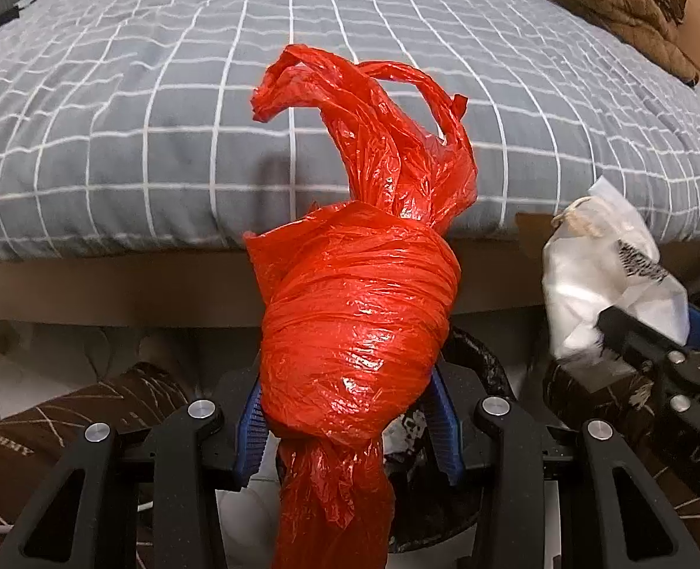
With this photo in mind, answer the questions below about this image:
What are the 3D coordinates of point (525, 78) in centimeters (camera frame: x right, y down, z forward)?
(16.2, -18.4, 26.2)

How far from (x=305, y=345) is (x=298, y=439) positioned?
23 mm

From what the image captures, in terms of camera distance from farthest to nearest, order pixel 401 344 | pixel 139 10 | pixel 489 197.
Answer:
pixel 139 10 > pixel 489 197 > pixel 401 344

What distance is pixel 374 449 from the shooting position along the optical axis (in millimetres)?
80

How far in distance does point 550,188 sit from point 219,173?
9.16 inches

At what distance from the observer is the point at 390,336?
84 millimetres

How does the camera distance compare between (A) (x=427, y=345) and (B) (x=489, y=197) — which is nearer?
(A) (x=427, y=345)

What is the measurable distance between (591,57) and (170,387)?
0.804 metres

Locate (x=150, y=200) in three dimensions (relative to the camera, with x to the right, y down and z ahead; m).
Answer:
(-0.127, -0.051, 0.200)

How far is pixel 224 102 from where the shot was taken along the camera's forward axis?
7.92 inches

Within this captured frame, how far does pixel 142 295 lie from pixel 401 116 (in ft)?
1.037

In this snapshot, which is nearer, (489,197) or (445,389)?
(445,389)

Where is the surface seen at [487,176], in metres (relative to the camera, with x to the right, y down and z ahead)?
(0.094, -0.072, 0.226)

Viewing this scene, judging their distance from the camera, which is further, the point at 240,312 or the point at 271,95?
the point at 240,312

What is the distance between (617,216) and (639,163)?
0.204 metres

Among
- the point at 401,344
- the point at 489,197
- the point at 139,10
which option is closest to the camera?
the point at 401,344

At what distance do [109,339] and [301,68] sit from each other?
0.716m

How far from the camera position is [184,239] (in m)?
0.219

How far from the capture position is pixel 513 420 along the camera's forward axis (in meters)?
0.072

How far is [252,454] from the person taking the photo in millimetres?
75

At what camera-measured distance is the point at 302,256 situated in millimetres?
98

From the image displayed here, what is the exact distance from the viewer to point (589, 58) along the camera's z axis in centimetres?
36.9

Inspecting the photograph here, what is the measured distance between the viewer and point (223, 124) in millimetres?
198
